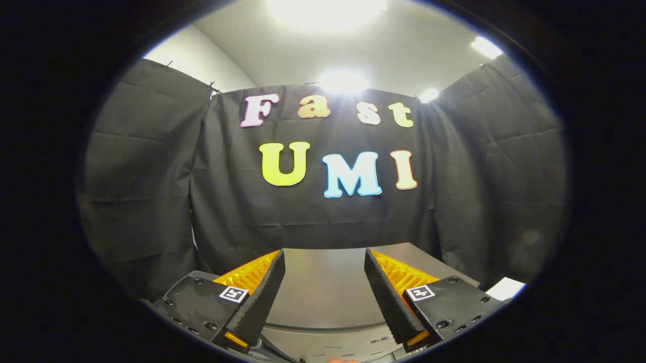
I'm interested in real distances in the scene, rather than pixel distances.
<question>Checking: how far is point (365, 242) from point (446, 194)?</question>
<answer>60.9 centimeters</answer>
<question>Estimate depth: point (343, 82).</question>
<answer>103.5 centimeters</answer>
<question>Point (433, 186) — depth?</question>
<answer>91.3 centimeters</answer>
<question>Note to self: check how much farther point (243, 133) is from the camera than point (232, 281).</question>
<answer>77.5 centimeters</answer>
